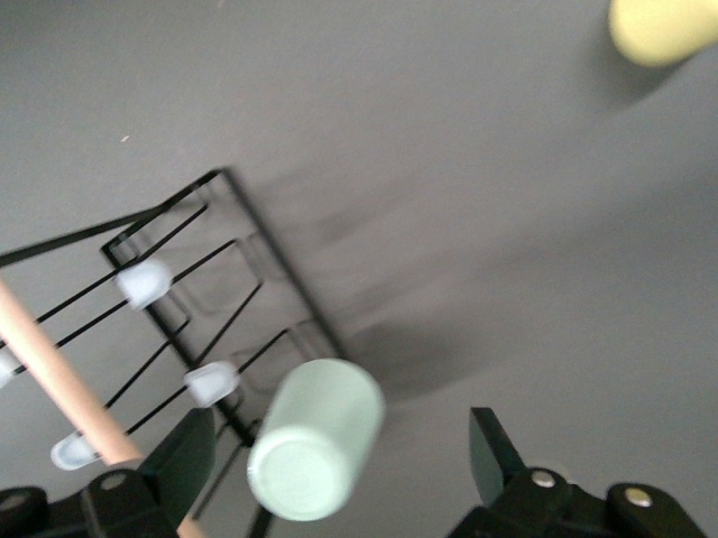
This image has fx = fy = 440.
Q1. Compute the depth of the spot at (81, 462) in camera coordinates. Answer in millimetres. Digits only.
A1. 244

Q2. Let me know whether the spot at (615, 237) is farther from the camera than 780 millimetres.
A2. No.

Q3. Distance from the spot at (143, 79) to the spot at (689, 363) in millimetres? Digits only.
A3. 504

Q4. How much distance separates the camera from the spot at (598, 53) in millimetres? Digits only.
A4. 303

